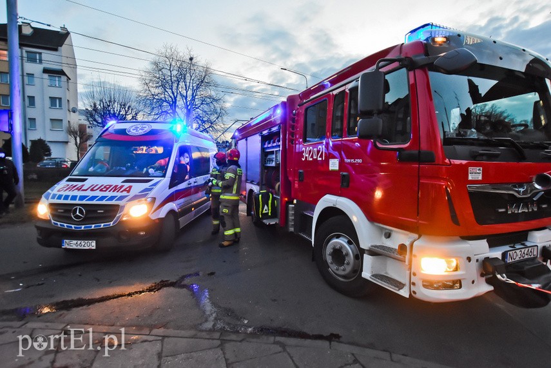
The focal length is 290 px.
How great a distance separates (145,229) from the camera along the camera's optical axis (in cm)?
452

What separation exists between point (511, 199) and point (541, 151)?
0.60 m

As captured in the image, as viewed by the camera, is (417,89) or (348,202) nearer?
(417,89)

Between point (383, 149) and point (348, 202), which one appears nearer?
point (383, 149)

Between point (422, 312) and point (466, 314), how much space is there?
0.43 metres

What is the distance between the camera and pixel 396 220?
2.71 meters

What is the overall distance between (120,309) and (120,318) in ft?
0.67

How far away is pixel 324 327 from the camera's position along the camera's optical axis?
9.45 feet

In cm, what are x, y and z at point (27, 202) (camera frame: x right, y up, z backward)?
(-859, -62, -1003)

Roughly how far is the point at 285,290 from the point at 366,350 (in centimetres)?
134

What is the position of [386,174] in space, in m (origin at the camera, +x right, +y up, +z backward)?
(1.08, 0.09, -2.83)

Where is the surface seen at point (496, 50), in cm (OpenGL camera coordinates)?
(210, 127, -276)

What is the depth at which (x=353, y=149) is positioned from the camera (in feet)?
10.9

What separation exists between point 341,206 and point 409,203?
0.92 m

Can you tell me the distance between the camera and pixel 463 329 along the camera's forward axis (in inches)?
112

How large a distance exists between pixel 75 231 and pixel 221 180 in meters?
2.61

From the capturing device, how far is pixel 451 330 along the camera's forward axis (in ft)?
9.30

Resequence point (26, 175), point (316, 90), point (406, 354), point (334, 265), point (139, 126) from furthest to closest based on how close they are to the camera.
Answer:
point (26, 175)
point (139, 126)
point (316, 90)
point (334, 265)
point (406, 354)

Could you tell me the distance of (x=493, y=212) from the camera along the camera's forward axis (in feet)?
8.23

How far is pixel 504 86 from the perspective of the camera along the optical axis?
9.28 ft

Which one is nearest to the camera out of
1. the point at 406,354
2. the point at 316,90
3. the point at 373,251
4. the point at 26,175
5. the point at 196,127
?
the point at 406,354

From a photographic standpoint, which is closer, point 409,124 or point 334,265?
point 409,124

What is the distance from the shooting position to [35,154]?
2845cm
